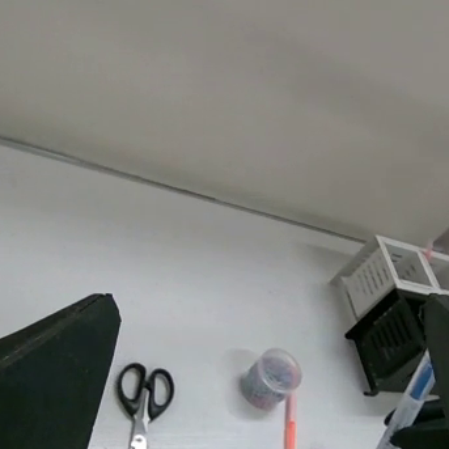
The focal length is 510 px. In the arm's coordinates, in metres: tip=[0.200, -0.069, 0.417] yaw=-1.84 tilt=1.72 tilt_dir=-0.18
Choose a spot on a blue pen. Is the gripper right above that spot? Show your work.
Blue pen: at (422, 384)
Where the gripper would land: below the image
Error right in the image ≈ 0.107 m
Error up in the image ≈ 0.037 m
Image right, in the arm's axes = (cos(yaw), sin(yaw)) = (cos(-1.84), sin(-1.84)) = (-0.266, -0.964)
Image up, in the arm's axes = (-sin(yaw), cos(yaw)) = (0.964, -0.266)
Move = error right × image right + error up × image up = 0.107 × (-0.266, -0.964) + 0.037 × (0.964, -0.266) = (0.007, -0.113) m
New position = tip + move = (0.200, -0.069) + (0.007, -0.113) = (0.207, -0.182) m
Distance to move = √(0.007² + (-0.113)²) = 0.113 m
Lined up (within 0.02 m)? 0.113 ≥ 0.02, so no
